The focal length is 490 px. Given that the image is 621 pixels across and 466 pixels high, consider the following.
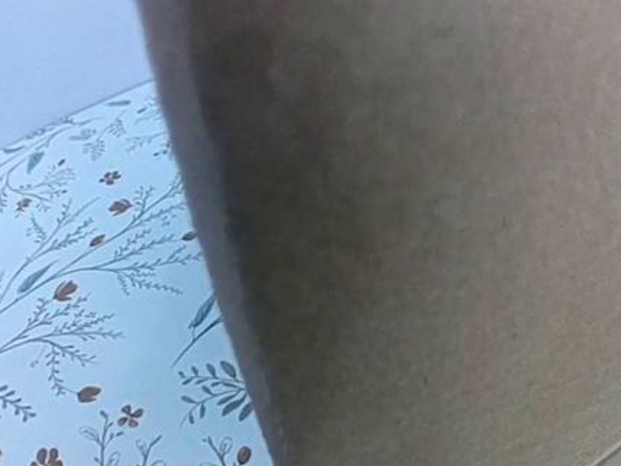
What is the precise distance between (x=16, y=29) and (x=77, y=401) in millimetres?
328

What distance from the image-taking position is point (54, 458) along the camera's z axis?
0.596ft

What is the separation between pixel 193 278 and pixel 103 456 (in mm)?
106

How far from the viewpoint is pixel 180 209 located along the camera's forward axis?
303mm

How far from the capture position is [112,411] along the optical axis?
200 millimetres

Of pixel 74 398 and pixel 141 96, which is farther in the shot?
pixel 141 96

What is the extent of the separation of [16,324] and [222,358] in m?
0.126

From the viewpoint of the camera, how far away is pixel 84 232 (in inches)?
11.55

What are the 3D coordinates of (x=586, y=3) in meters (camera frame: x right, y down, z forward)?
(0.029, -0.025, 0.043)

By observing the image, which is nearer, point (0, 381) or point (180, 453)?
point (180, 453)

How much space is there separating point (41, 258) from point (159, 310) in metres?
0.102

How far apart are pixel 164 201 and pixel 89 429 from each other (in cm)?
15.9

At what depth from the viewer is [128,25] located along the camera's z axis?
1.368ft

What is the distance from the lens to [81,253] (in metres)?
0.279

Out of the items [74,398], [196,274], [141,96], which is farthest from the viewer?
[141,96]

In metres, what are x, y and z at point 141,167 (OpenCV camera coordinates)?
(-0.123, -0.049, 0.344)

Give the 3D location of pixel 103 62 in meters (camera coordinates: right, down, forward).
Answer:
(-0.195, -0.163, 0.422)

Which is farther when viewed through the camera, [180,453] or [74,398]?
[74,398]

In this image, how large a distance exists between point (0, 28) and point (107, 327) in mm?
296

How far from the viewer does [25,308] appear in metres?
0.248

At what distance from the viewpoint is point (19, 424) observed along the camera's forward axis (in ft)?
0.636

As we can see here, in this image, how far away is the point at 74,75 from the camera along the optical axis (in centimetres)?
40.9

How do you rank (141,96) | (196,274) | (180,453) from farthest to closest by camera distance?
1. (141,96)
2. (196,274)
3. (180,453)
